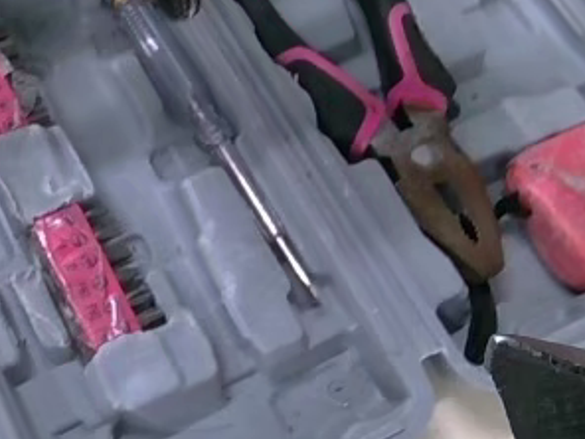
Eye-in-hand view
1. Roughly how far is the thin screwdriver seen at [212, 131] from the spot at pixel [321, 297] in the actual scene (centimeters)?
6.6 cm
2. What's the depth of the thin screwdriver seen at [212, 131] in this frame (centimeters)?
25.8 cm
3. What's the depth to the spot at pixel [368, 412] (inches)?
8.9 in
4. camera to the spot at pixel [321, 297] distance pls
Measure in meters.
0.238 m
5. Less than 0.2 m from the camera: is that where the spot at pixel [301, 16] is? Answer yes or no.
no
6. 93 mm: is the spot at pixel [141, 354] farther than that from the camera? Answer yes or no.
yes
